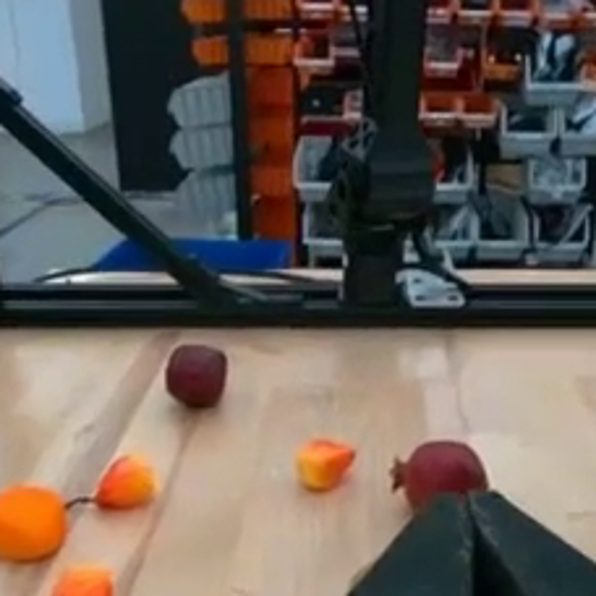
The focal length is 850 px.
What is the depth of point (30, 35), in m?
4.848
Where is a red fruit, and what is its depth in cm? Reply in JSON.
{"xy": [440, 469], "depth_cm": 47.3}
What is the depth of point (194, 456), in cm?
55.6
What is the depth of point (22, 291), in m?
0.815
